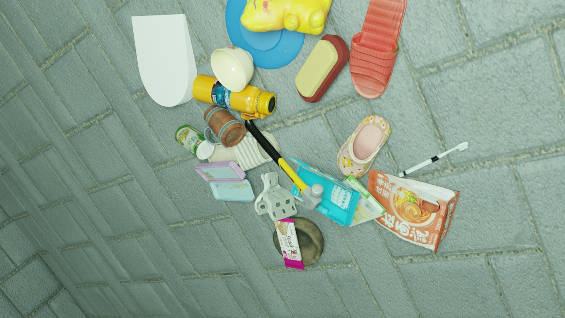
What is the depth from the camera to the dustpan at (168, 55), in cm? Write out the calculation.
Opposite edges: (157, 15), (174, 106)
True size parallel to the image plane ≈ 27.3 cm
Size in the image = √((174 − 157)² + (106 − 15)²) = 93 px
Focal length ≈ 410 px
Distance from the camera = focal length × true size ÷ size in the image = 410 × 27.3 ÷ 93 = 120.4 cm
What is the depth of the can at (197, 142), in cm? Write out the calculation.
Opposite edges: (178, 128), (211, 155)
True size parallel to the image plane ≈ 13.2 cm
Size in the image = √((211 − 178)² + (155 − 128)²) = 43 px
Distance from the camera = focal length × true size ÷ size in the image = 410 × 13.2 ÷ 43 = 125.9 cm
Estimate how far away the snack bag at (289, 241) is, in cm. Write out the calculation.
Opposite edges: (283, 218), (294, 268)
True size parallel to the image plane ≈ 15.6 cm
Size in the image = √((294 − 283)² + (268 − 218)²) = 51 px
Distance from the camera = focal length × true size ÷ size in the image = 410 × 15.6 ÷ 51 = 125.4 cm
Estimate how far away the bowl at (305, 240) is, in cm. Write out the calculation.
Opposite edges: (273, 240), (323, 240)
True size parallel to the image plane ≈ 15.9 cm
Size in the image = 323 − 273 = 50 px
Distance from the camera = focal length × true size ÷ size in the image = 410 × 15.9 ÷ 50 = 130.4 cm
